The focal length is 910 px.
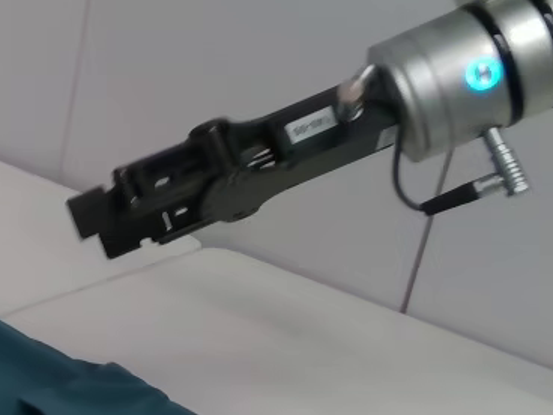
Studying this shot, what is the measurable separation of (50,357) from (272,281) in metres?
0.315

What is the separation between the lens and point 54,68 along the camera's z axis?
37.39 inches

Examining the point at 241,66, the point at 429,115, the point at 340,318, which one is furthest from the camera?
the point at 241,66

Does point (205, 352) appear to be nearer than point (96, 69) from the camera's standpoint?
Yes

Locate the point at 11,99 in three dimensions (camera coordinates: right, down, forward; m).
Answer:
(-0.286, -0.117, 0.977)

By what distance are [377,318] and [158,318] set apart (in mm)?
217

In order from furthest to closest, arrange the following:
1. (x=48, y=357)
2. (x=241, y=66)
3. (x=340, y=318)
(x=241, y=66) → (x=340, y=318) → (x=48, y=357)

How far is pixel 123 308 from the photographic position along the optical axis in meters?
0.666

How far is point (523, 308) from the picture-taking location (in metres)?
0.789

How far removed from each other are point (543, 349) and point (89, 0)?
1.778ft

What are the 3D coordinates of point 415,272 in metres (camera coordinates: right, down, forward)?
(0.122, 0.058, 0.820)

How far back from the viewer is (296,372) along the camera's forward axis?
638 millimetres

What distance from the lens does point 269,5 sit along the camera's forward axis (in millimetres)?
851

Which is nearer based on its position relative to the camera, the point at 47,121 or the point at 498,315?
the point at 498,315

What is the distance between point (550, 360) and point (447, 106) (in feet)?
1.351

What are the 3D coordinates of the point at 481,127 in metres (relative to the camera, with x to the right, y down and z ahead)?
(0.098, -0.038, 0.457)

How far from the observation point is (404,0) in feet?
2.630

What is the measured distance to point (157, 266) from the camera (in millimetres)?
776

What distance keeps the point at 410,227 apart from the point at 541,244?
0.352 feet

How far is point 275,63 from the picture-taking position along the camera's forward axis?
85.3cm

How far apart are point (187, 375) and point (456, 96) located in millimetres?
256

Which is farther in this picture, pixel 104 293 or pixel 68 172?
pixel 68 172

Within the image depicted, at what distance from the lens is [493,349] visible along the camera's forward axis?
2.607 ft
